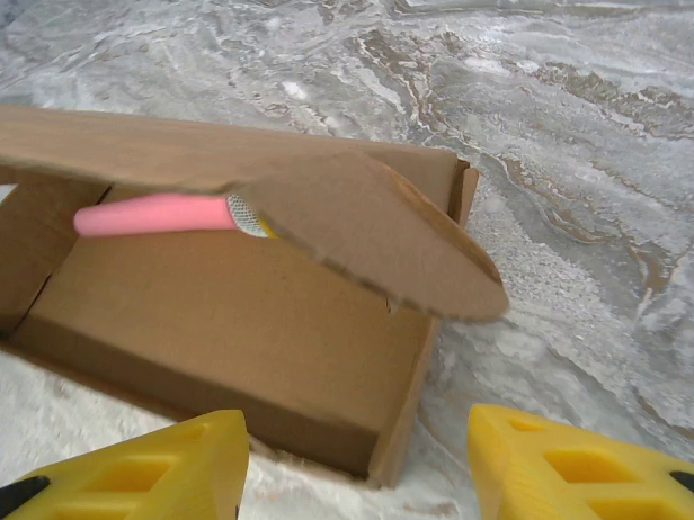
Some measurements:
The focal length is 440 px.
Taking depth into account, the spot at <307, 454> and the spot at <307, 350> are 0.054m apart.
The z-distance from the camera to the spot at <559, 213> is 0.266m.
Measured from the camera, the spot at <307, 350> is 0.249m away.
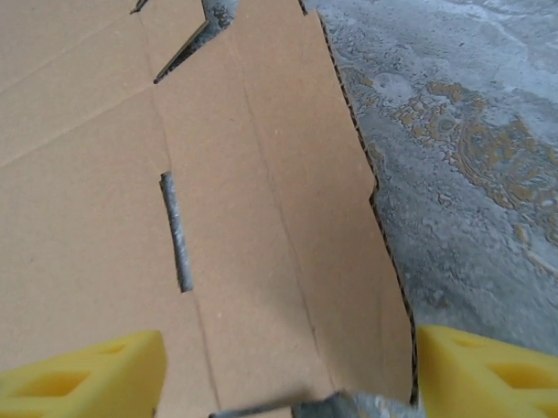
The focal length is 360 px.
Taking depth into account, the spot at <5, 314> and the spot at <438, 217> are 0.229m apart.
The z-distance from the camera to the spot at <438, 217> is 0.129m.
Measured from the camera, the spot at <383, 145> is 0.141m away.
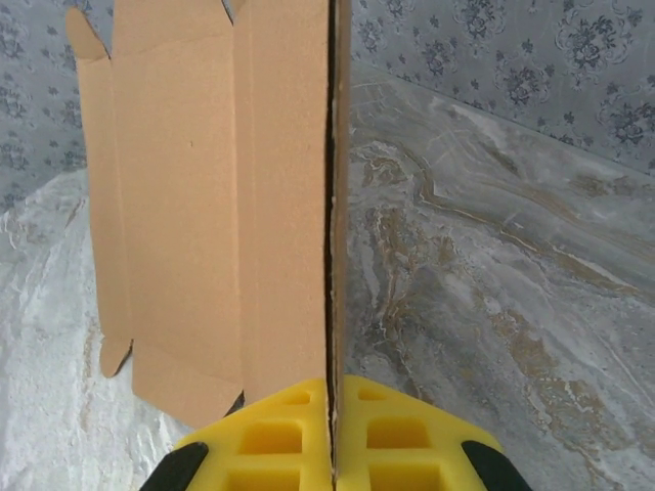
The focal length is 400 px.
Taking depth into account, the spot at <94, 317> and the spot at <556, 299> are 0.473m apart.
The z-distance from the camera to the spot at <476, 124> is 0.466m.
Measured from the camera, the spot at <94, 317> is 0.450m away.
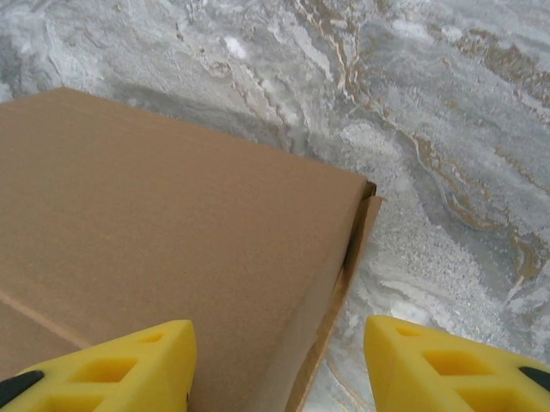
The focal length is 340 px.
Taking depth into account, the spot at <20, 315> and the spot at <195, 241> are 0.069m apart.
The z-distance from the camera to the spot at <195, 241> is 0.148m.
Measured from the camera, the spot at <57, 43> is 0.374m away.
